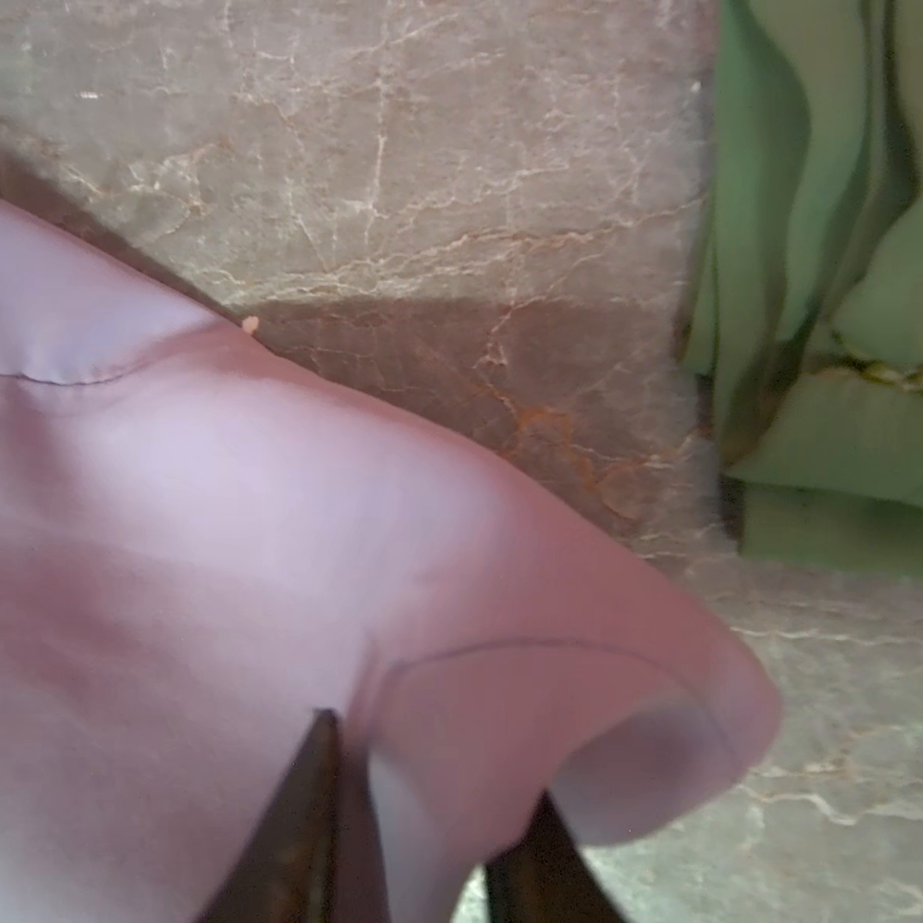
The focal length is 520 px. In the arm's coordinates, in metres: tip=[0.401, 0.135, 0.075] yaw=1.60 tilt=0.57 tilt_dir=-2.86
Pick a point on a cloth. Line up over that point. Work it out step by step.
Cloth: pixel (920, 331)
Spot straight below the gripper: (437, 649)
Error right in the image ≈ 0.109 m
Error up in the image ≈ 0.076 m
Image right, in the arm's axes = (cos(yaw), sin(yaw)) = (cos(1.60), sin(1.60)) = (-0.029, 1.000)
Image up, in the arm's axes = (-sin(yaw), cos(yaw)) = (-1.000, -0.029)
Move = error right × image right + error up × image up = 0.109 × (-0.029, 1.000) + 0.076 × (-1.000, -0.029) = (-0.079, 0.107) m
New position = tip + move = (0.401, 0.135) + (-0.079, 0.107) = (0.322, 0.242) m
Length of the move = √((-0.079)² + 0.107²) = 0.133 m
Already lined up (within 0.02 m)? 0.133 ≥ 0.02, so no
